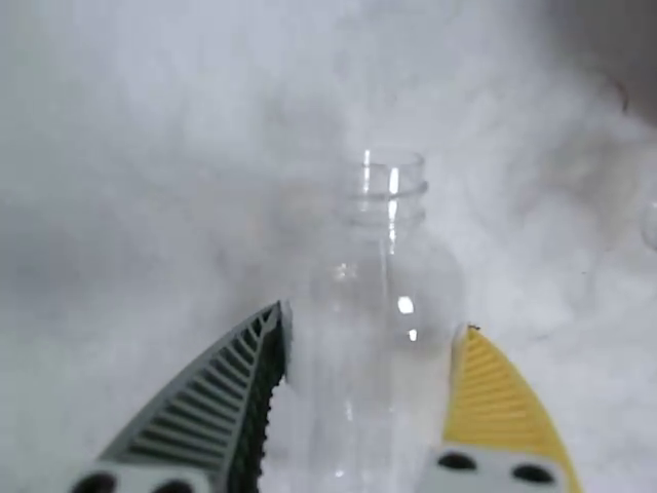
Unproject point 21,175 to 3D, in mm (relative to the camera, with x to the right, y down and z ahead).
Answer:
(-83, -20, 126)

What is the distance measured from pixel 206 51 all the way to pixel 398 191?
6.0cm

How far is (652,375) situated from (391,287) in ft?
0.294

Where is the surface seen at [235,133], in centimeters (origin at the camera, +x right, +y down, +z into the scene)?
(-2.5, -3.0, 12.2)

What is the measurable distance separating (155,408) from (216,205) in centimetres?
5.8

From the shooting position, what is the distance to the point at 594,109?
12.1 centimetres

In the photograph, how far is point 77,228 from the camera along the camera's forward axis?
0.130 metres

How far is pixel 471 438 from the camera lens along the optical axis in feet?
0.280

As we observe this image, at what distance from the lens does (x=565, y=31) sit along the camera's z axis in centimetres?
11.6

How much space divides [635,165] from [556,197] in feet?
0.072

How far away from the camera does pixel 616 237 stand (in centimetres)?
13.0

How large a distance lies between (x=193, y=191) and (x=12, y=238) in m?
0.053

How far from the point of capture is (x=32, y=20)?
4.52 inches

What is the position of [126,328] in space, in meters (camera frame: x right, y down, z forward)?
(-0.060, 0.024, 0.137)

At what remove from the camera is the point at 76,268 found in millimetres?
133

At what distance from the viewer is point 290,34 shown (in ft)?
0.380

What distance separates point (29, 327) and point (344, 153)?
0.106 meters

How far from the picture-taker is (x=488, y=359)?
111 millimetres
